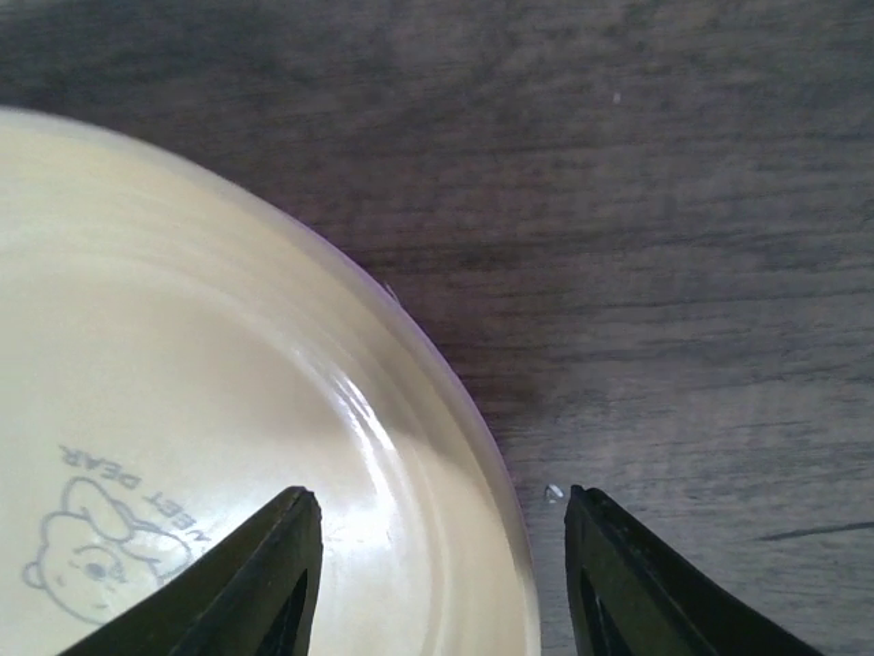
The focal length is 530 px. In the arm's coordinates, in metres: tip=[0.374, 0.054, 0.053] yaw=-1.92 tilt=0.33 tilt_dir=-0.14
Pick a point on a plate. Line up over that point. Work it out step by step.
Plate: at (204, 383)
Going straight down, the gripper lands at: (446, 496)
Error right in the image ≈ -0.054 m
Error up in the image ≈ 0.020 m
Image right, in the arm's axes = (cos(yaw), sin(yaw)) = (cos(-1.92), sin(-1.92)) = (-0.342, -0.940)
Image up, in the arm's axes = (-sin(yaw), cos(yaw)) = (0.940, -0.342)
Move = error right × image right + error up × image up = -0.054 × (-0.342, -0.940) + 0.020 × (0.940, -0.342) = (0.037, 0.044) m
Target = tip + move = (0.374, 0.054) + (0.037, 0.044) = (0.411, 0.098) m
Length of the move = √(0.037² + 0.044²) = 0.057 m
Lined up before the move (within 0.02 m)? 0.057 ≥ 0.02, so no
